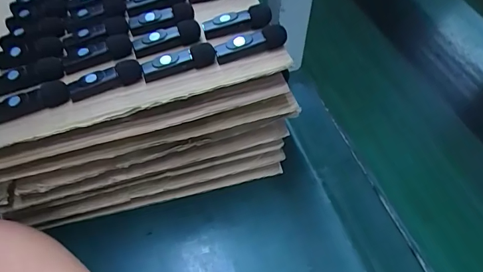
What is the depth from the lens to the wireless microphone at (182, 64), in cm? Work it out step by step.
Edge pixels: (142, 71), (215, 52)
Physical span across the view ≈ 6.6 cm
Span in pixels = √((215 − 142)² + (71 − 52)²) = 75 px
Focal length ≈ 390 px
Depth = focal length × physical span ÷ span in pixels = 390 × 6.6 ÷ 75 = 34.3 cm
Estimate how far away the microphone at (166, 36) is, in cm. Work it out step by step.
Edge pixels: (133, 50), (200, 28)
Physical span across the view ≈ 6.5 cm
Span in pixels = √((200 − 133)² + (50 − 28)²) = 71 px
Depth = focal length × physical span ÷ span in pixels = 390 × 6.5 ÷ 71 = 35.7 cm
